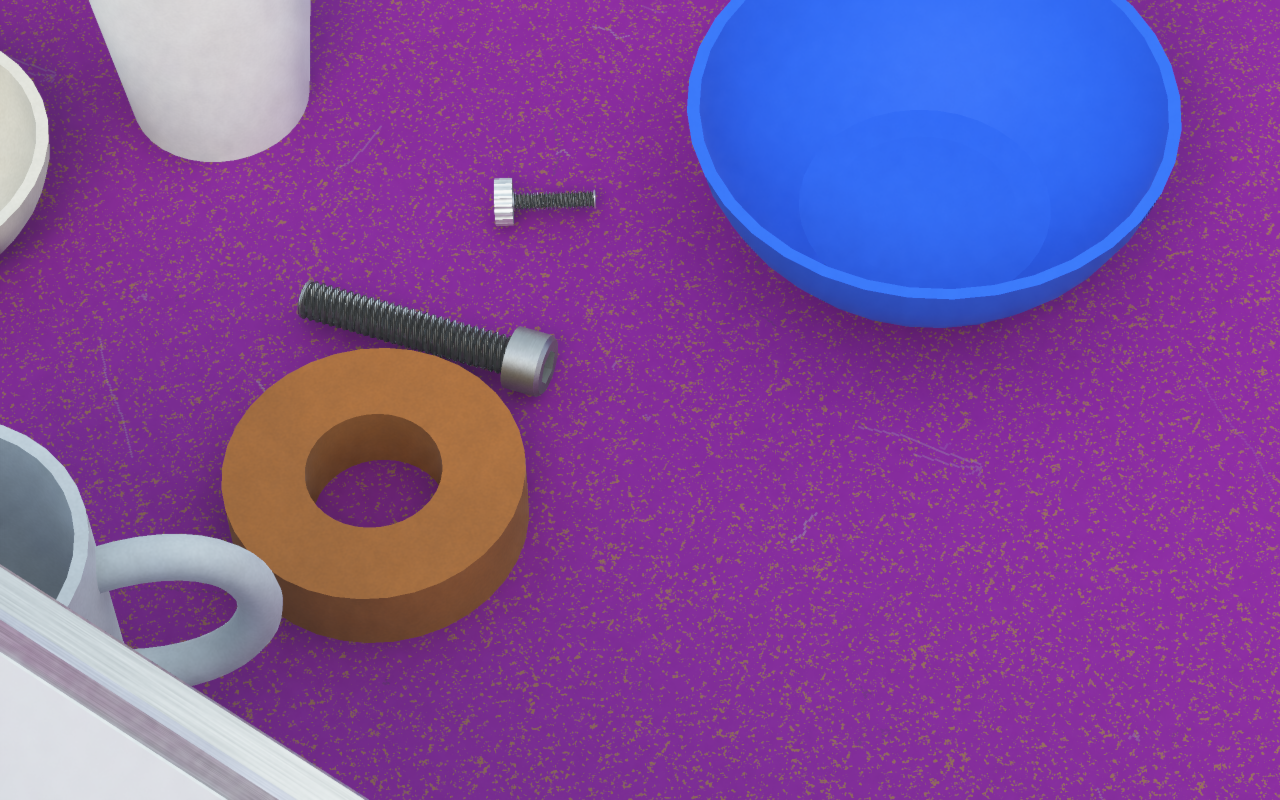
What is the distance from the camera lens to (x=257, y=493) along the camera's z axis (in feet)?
2.405

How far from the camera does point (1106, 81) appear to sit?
31.22 inches

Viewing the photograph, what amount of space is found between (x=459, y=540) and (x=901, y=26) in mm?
189

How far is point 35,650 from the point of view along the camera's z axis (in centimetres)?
47.1

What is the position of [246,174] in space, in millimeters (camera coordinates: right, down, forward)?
(-101, -58, 814)

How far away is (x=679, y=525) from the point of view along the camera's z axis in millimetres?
749

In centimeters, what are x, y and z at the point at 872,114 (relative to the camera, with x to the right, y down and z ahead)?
(6.0, -7.3, 81.5)

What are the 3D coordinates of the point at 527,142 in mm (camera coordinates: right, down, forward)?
(-29, -66, 818)

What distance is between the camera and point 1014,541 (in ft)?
2.442

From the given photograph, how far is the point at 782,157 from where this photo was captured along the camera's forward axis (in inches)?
31.56

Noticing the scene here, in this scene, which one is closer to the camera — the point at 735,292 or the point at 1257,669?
the point at 1257,669

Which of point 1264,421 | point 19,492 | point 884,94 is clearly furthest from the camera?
point 884,94

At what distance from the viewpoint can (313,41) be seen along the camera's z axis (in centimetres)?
84.0

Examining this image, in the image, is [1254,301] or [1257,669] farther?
[1254,301]

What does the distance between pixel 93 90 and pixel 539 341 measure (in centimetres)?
15.3

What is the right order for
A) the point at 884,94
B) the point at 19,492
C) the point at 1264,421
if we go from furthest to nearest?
the point at 884,94, the point at 1264,421, the point at 19,492

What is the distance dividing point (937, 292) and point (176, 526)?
187 mm

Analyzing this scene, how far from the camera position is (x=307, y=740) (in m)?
0.716

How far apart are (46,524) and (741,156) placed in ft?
0.661

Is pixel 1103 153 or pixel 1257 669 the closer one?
pixel 1257 669

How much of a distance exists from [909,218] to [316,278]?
0.490 feet

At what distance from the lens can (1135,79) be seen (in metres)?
0.783

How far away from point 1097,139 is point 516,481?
17.6 cm
